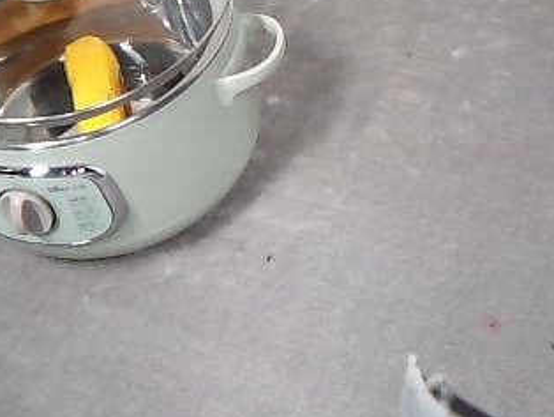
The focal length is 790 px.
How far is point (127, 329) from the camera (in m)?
0.557
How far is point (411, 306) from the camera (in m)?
0.522
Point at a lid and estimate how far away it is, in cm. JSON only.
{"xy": [78, 52], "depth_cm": 61.1}
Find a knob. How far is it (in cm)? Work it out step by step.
Position in the image: (27, 211)
Edges: (6, 191), (48, 232)
Apparent size = √((48 − 6)² + (232 − 191)²) = 59 px
Actual size ≈ 3.8 cm
Distance = focal length × actual size ÷ apparent size = 790 × 3.8 ÷ 59 = 50.9 cm
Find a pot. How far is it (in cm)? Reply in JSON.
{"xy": [103, 179], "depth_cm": 50.3}
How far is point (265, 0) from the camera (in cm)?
75.3
